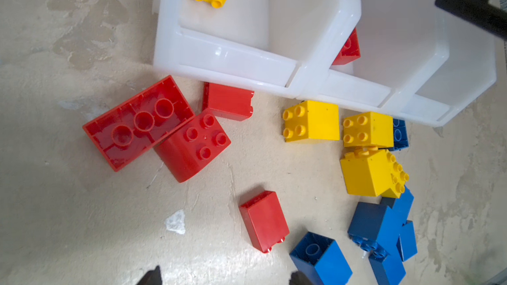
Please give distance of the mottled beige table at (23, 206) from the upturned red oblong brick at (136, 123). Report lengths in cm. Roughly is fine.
8

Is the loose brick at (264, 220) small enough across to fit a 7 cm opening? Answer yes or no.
Yes.

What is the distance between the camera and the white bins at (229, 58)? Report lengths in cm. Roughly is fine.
15

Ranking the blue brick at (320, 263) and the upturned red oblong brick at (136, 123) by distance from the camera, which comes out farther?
blue brick

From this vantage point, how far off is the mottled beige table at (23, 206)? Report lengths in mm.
134

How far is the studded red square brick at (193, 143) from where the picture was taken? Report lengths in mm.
161

